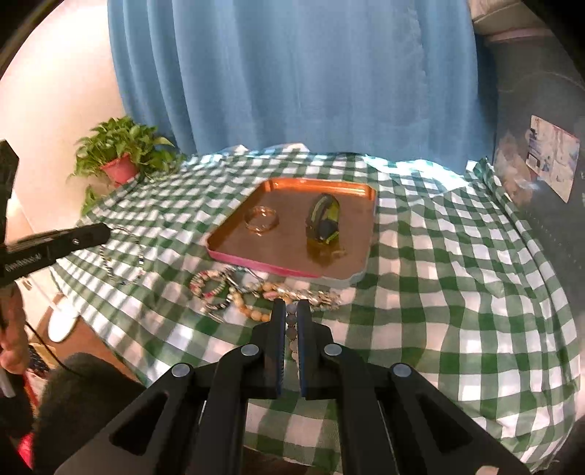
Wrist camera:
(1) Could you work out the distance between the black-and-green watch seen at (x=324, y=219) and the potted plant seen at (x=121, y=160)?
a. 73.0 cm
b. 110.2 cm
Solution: a.
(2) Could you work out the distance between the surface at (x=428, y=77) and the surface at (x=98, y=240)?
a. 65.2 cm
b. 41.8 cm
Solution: a.
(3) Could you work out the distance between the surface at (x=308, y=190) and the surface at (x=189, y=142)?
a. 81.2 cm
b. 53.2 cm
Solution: b.
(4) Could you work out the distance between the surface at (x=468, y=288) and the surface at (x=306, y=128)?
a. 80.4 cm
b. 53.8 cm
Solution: b.
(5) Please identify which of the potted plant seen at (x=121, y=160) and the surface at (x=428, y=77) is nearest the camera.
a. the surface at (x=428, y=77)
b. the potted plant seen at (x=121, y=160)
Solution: a.
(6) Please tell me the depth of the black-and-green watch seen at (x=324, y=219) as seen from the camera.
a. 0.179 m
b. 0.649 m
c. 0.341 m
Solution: c.
